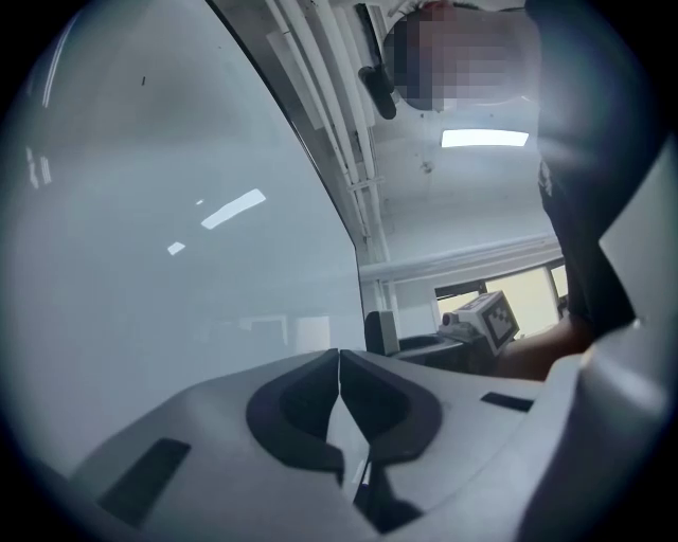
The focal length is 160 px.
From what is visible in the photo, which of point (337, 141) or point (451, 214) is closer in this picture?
point (337, 141)

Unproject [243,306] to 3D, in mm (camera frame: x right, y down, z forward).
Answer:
(-83, 31, 124)

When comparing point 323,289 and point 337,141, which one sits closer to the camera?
point 323,289

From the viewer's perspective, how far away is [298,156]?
0.963ft

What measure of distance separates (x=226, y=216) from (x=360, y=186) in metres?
1.80

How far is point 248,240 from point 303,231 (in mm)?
133

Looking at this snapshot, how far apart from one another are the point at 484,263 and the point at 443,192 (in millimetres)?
1463

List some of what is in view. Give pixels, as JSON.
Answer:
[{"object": "board", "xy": [159, 234]}]

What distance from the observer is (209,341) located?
0.286 feet

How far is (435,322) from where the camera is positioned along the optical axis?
2.18 metres

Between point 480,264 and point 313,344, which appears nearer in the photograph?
point 313,344

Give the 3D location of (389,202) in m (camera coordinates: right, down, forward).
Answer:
(0.936, -1.272, 2.800)

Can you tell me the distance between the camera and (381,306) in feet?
7.32

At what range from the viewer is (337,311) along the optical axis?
14.53 inches

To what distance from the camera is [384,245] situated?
2.17 meters

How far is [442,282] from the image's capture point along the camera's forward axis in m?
2.33

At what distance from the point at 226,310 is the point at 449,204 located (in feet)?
11.58

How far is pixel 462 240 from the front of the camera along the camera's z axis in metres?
2.30
